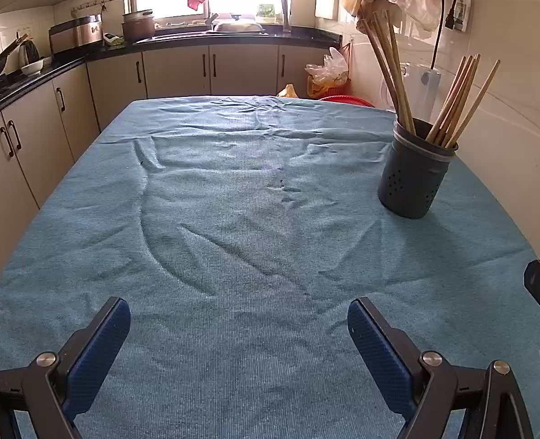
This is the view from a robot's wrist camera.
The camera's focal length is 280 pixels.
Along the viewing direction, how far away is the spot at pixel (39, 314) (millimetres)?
166mm, roughly.

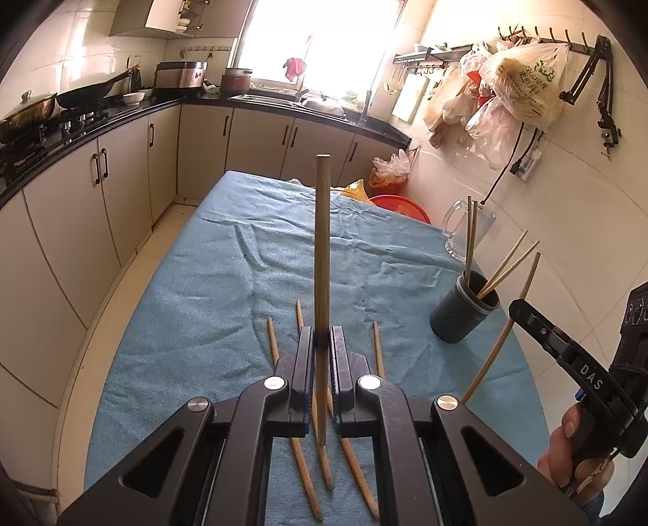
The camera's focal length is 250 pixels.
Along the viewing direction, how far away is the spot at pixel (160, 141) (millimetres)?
1031mm, roughly.

